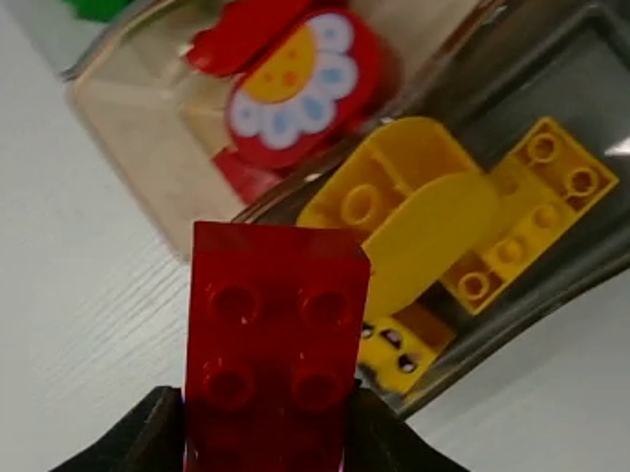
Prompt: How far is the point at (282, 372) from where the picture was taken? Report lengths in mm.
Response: around 130 millimetres

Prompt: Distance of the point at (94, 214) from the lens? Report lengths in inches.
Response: around 13.1 inches

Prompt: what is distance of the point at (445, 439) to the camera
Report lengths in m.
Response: around 0.282 metres

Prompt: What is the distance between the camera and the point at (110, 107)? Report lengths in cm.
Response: around 26.7 centimetres

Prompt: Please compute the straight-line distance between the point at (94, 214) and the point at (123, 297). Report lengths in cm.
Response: around 4.1 centimetres

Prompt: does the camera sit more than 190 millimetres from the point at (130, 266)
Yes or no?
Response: yes

